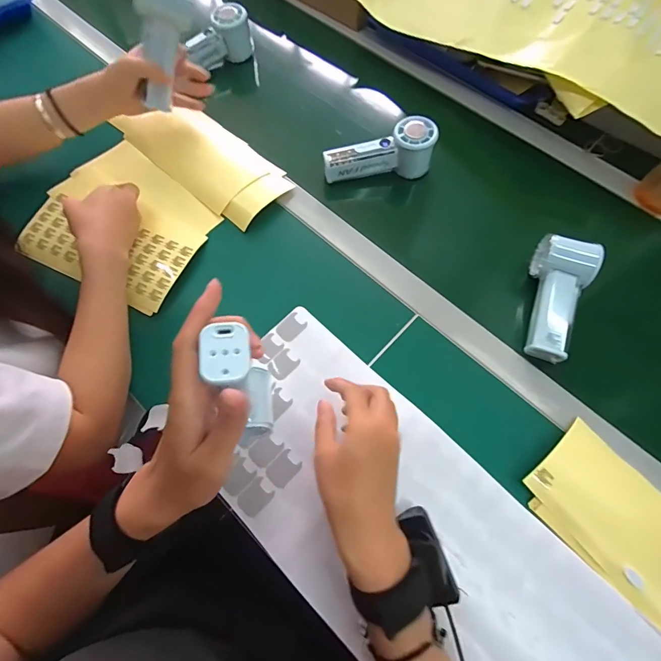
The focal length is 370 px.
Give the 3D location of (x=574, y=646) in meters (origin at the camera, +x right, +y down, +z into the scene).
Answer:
(0.212, 0.275, 0.321)

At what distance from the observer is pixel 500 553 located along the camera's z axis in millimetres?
346

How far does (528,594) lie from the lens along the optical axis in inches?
13.20

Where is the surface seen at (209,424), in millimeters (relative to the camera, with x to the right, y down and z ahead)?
(-76, 59, 231)

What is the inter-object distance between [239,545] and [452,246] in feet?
2.208

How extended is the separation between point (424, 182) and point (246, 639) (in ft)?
2.678

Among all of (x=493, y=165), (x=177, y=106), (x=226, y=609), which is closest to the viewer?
(x=226, y=609)

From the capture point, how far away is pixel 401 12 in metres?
0.562

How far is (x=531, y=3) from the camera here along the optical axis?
1.678 ft

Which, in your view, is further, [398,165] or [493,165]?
[493,165]

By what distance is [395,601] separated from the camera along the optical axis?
0.847 ft

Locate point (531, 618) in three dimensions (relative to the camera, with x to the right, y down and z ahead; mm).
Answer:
(180, 257, 330)

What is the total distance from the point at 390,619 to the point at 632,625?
0.243 m

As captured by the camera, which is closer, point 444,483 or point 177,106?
point 444,483

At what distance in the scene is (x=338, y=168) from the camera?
50.5cm

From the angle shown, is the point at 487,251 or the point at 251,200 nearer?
the point at 251,200

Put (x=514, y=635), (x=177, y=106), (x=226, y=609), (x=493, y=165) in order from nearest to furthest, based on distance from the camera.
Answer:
(x=514, y=635) → (x=226, y=609) → (x=177, y=106) → (x=493, y=165)

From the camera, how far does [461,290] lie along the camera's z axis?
31.40 inches

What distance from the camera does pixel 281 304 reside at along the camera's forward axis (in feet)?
1.766

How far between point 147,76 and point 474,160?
564 millimetres

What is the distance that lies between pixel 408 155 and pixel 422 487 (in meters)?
0.422

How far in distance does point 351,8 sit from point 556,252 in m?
0.565

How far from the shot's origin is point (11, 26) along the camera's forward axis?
64.4 cm
